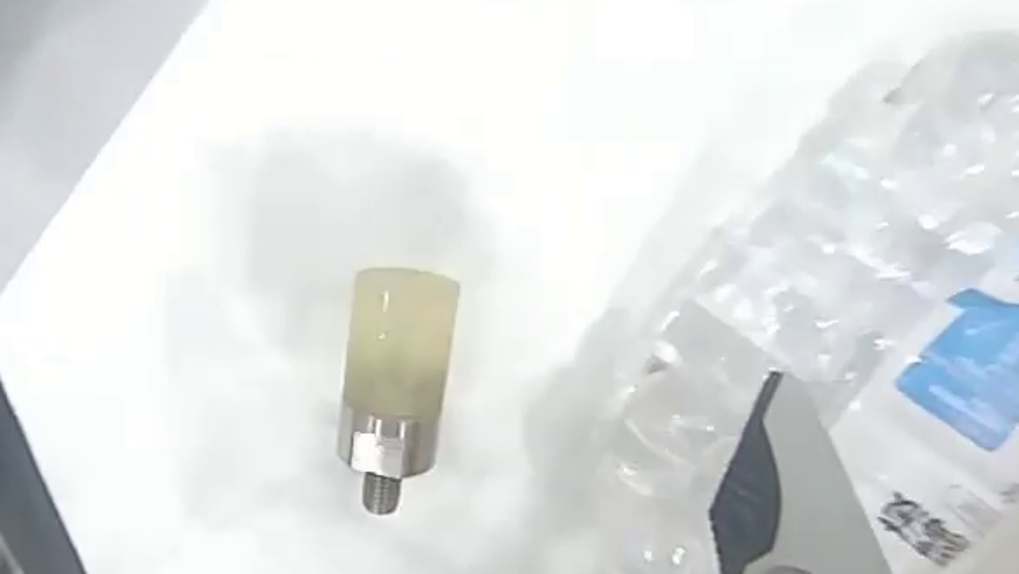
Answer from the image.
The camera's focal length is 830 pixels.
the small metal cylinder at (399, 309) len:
61 mm.
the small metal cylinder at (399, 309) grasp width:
23 mm.
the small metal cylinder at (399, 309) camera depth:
187 mm.
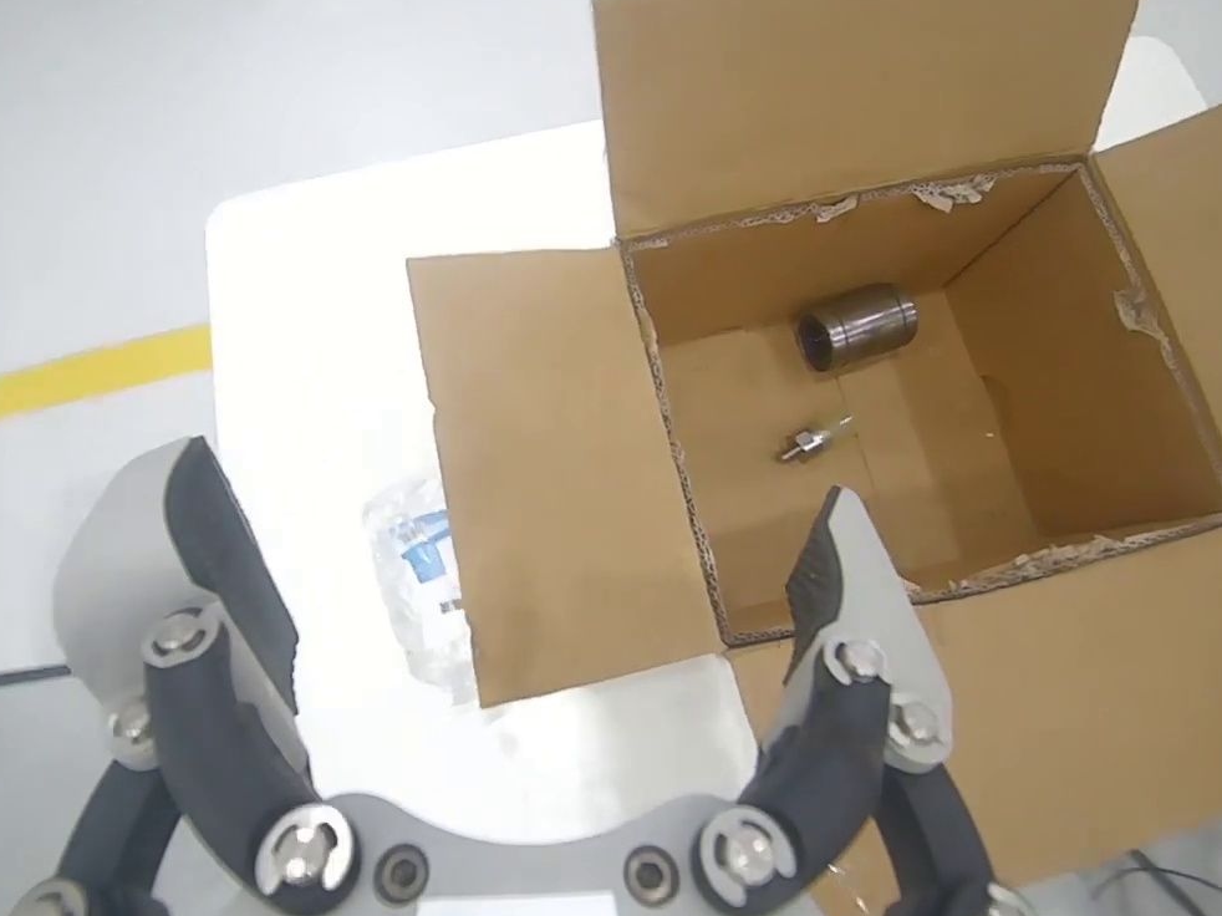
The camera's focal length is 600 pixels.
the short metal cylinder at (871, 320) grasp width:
50 mm.
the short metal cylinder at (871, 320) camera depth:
439 mm.
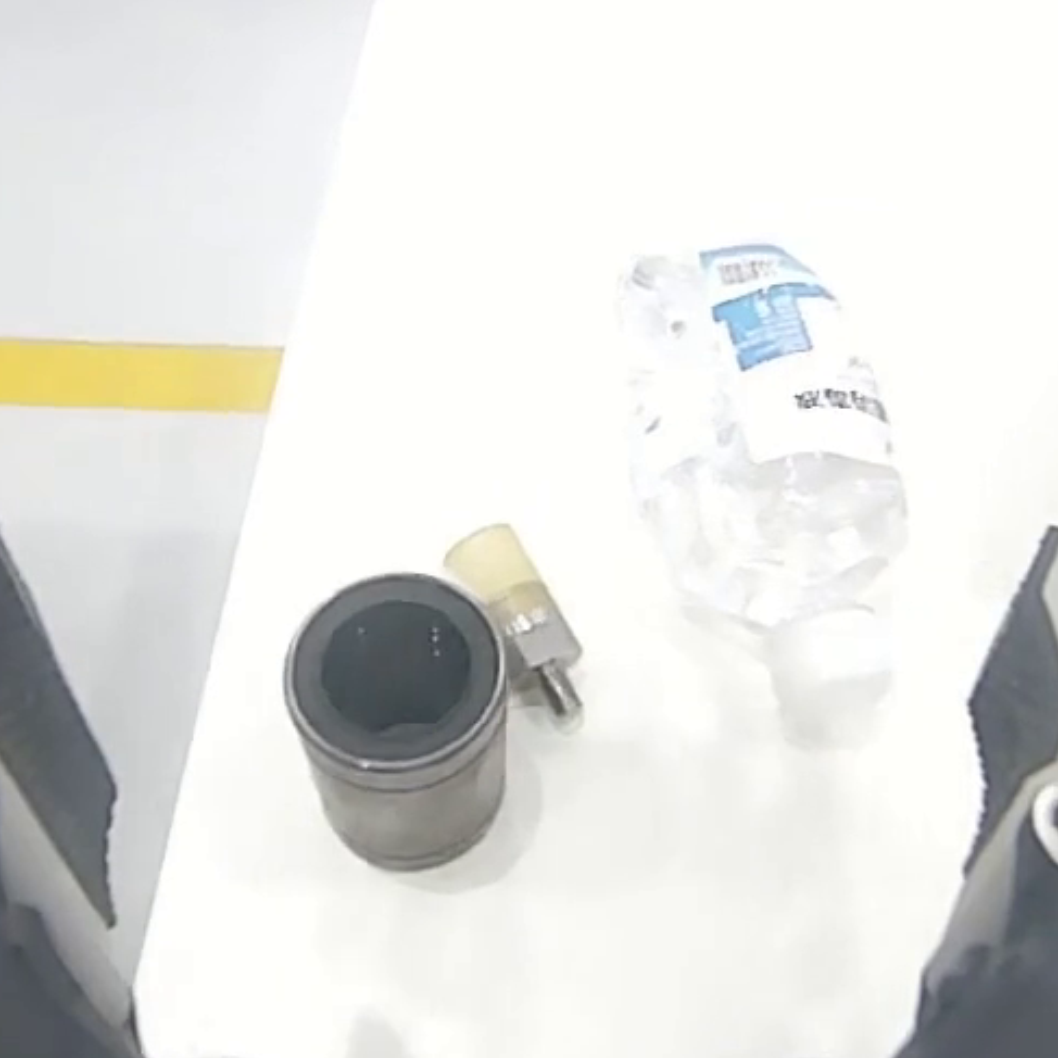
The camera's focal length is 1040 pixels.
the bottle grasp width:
79 mm.
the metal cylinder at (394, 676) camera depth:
262 mm.
